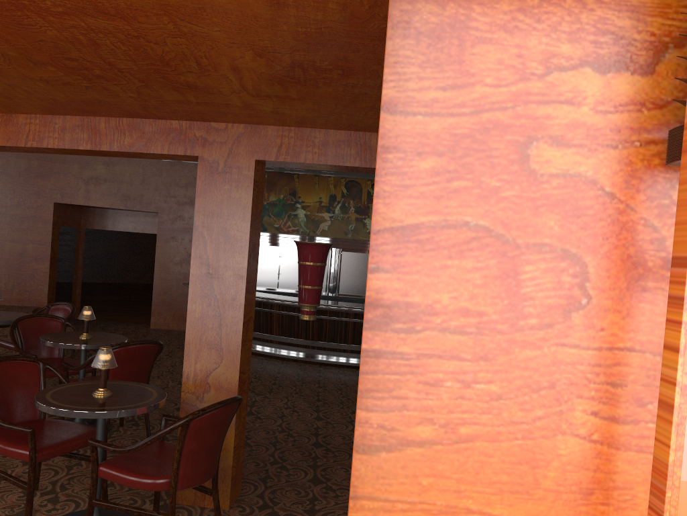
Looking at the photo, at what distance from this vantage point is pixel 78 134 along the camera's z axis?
3.59 meters

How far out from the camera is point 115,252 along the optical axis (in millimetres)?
23721

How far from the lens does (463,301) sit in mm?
936

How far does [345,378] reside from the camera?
30.2 feet

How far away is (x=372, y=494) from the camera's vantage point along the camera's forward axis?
0.95 meters

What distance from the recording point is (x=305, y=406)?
5.88m

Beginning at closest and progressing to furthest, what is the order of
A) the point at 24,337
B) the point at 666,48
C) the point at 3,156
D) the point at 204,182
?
the point at 666,48, the point at 204,182, the point at 24,337, the point at 3,156

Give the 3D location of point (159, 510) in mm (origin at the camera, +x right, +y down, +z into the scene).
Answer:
(-1055, 1400, 3409)

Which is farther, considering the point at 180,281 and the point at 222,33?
the point at 180,281

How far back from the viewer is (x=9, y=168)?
11.4 metres

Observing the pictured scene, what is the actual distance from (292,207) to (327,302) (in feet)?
10.7

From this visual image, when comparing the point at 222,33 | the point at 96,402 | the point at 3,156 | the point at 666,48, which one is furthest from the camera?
the point at 3,156

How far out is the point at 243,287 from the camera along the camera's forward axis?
3453mm

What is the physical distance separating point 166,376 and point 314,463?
4.64 m

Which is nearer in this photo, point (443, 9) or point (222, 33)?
point (443, 9)

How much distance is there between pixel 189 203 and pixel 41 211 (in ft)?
9.24

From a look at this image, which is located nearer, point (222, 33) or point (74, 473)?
point (222, 33)

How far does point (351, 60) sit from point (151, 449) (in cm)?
222

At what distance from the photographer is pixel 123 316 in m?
14.5

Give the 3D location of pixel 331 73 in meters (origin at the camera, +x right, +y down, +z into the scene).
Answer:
(-0.05, -0.75, 2.31)

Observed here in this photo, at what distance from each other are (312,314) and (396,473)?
4.84 meters

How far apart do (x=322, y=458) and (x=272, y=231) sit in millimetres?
8827

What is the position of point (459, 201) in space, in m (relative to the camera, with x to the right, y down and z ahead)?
(0.18, -0.10, 0.93)
